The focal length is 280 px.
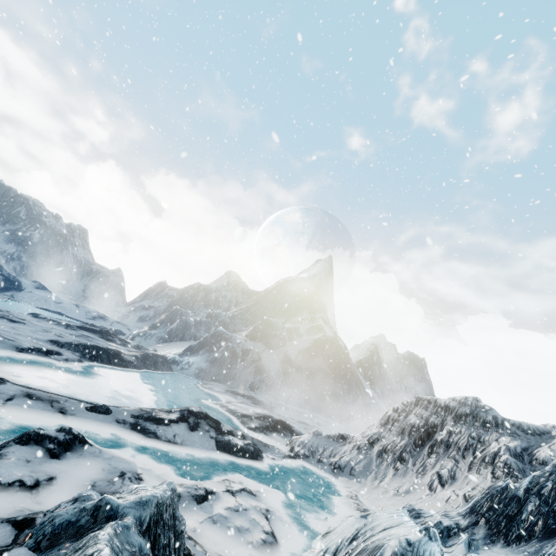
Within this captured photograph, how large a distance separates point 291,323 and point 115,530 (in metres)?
45.4

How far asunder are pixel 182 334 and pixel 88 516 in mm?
42080

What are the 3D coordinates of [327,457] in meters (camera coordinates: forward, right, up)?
(13.20, 2.33, -8.52)

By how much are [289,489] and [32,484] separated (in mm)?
7841

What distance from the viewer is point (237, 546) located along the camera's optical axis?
5.56 metres

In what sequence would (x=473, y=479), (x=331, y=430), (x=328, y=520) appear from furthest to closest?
(x=331, y=430), (x=473, y=479), (x=328, y=520)

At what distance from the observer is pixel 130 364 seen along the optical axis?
21.4 meters

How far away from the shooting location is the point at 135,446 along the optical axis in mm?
8680

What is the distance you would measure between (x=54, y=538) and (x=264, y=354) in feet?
113

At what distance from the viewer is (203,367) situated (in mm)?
30328

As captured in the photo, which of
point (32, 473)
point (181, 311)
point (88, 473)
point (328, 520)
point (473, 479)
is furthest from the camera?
point (181, 311)

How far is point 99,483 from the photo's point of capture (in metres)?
5.84

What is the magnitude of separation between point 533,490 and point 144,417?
39.8 feet

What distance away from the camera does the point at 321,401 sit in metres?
33.2

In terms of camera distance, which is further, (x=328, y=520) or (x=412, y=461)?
(x=412, y=461)

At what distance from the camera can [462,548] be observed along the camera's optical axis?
262 inches

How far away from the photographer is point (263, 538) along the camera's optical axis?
5.94 metres

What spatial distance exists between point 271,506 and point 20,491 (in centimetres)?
572

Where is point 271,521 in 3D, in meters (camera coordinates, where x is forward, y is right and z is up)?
(6.79, -0.16, -5.95)

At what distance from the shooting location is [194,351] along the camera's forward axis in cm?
3291

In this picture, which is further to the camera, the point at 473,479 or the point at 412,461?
the point at 412,461

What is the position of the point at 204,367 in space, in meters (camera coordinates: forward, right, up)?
(30.41, -8.03, -9.74)
